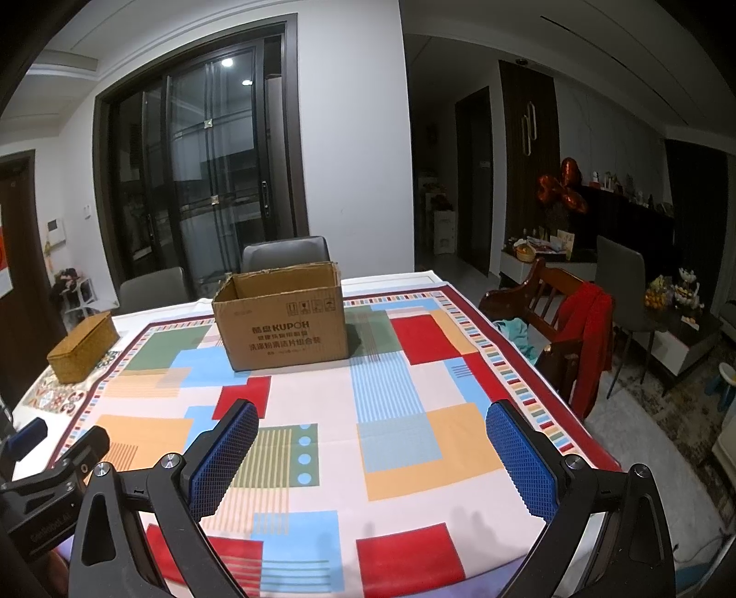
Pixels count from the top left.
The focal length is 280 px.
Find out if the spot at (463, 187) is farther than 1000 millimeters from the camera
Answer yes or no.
yes
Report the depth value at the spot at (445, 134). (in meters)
about 3.094 meters
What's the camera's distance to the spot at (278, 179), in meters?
about 1.415 meters
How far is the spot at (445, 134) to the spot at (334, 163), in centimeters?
about 264.0 centimeters
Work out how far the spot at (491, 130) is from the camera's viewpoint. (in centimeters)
about 218.5 centimeters
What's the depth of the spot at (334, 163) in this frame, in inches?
about 52.4 inches
